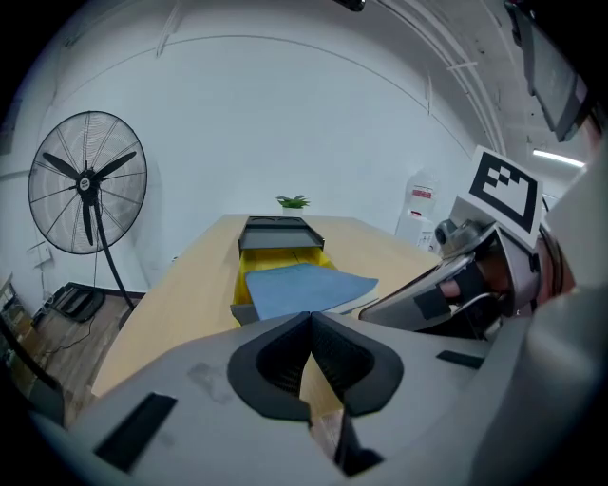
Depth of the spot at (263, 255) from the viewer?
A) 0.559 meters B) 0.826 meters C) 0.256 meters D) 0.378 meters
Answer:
D)
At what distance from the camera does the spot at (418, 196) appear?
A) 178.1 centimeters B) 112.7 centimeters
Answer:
B)
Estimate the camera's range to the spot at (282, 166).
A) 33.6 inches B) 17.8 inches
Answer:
A)
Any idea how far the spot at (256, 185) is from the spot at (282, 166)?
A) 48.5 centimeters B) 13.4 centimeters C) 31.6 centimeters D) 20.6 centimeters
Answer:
D)
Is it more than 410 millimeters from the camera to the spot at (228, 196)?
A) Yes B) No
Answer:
A)
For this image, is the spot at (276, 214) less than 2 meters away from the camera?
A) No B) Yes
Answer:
B)
